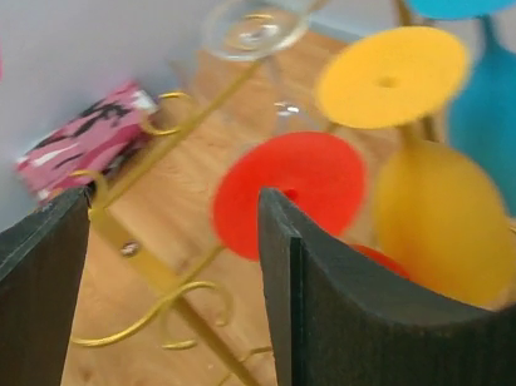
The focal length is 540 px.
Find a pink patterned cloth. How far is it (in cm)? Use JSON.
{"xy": [93, 143], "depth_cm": 85.7}
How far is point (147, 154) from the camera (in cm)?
87.1
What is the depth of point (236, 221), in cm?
25.0
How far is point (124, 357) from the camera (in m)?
0.627
